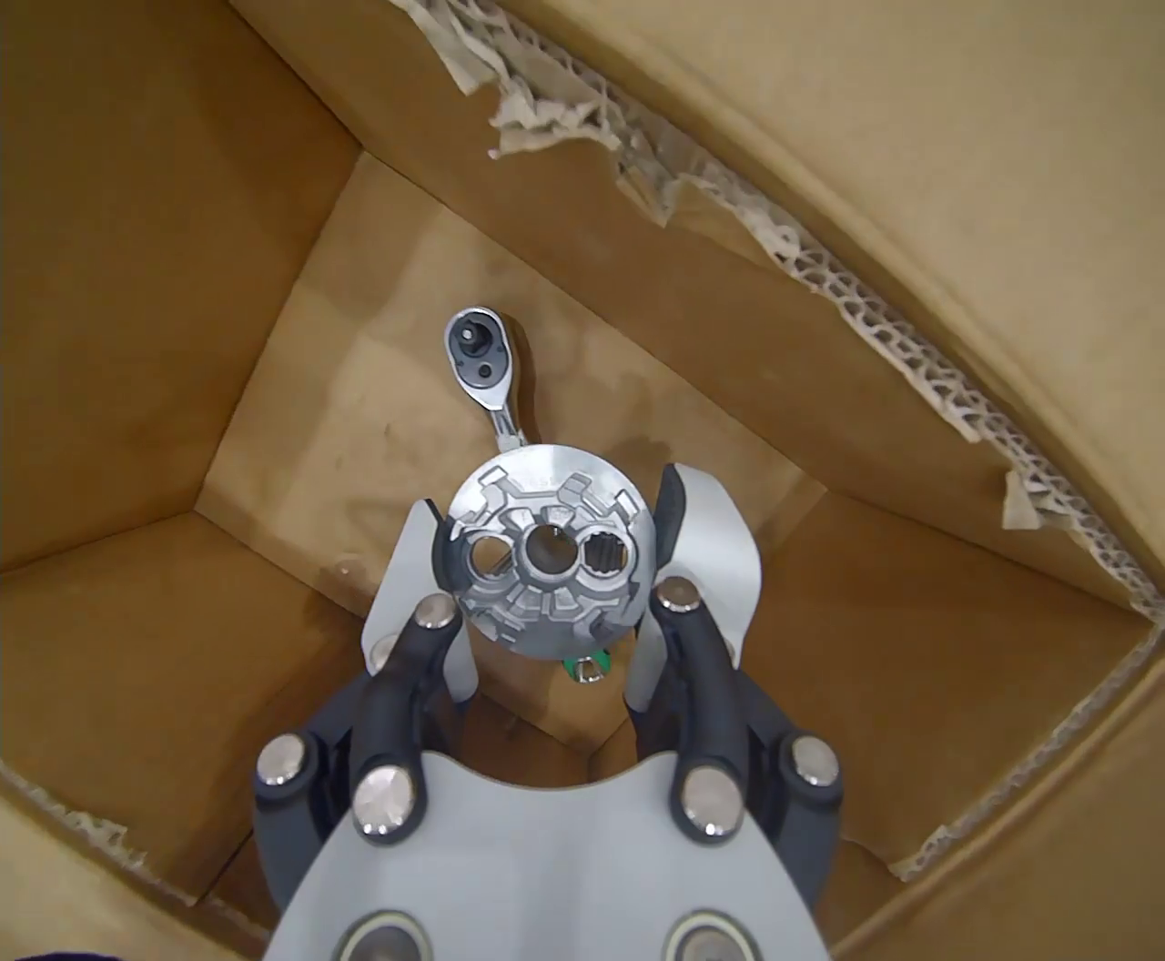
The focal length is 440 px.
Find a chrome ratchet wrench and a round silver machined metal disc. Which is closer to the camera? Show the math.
Chrome ratchet wrench: at (481, 354), depth: about 19.7 cm
Round silver machined metal disc: at (545, 555), depth: about 11.1 cm
Depths: 11.1 < 19.7
Closer to the camera: round silver machined metal disc
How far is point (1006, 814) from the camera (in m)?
0.098
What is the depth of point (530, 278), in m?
0.211
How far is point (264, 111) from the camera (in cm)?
14.1
